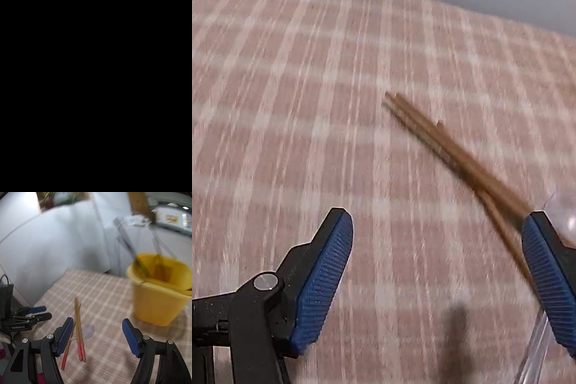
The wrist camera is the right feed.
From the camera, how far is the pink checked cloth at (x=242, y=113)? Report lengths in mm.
198 millimetres or so.

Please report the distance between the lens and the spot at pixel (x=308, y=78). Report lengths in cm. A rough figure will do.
It's about 22 centimetres away.

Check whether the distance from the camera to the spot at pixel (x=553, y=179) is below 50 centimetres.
yes

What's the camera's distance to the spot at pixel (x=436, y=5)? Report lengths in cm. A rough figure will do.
About 30 centimetres from the camera.

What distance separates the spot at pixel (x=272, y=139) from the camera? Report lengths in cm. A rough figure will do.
The depth is 19 centimetres.

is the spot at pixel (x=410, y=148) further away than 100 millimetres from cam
yes

